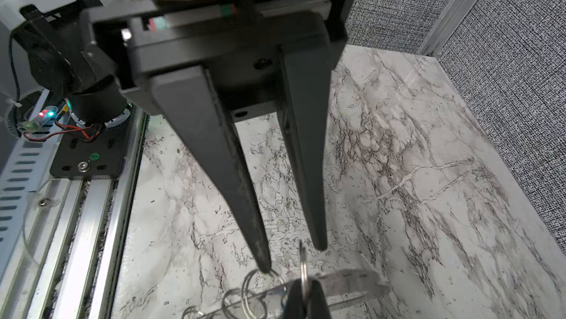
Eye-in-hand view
I'm aiming for the small round green sticker seen at column 93, row 158: left or right from here?
=> left
Still short of the black metal base plate seen at column 72, row 167 after the jaws advance 4 inches straight ahead?
=> Yes.
Which direction and how far sideways to align the fingertips with the black metal base plate seen at column 72, row 167 in inches? Just the number. Use signs: + is right.
=> -11.3
What depth would a depth sensor at the camera report for the small round green sticker seen at column 93, row 158 in inches? Just the number.
=> 12.6
